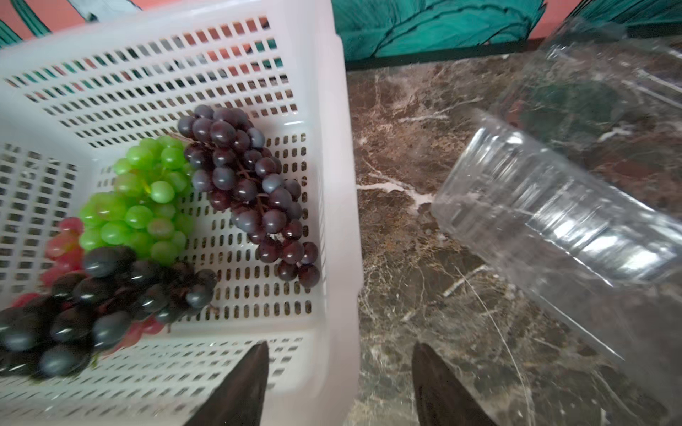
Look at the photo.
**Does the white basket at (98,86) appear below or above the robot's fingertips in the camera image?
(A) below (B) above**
B

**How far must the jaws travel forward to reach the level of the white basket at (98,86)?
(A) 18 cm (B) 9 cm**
A

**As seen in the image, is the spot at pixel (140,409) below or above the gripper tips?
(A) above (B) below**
B

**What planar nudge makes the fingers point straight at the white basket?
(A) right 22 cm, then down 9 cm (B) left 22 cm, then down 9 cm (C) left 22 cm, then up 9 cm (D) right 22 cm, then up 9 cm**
C

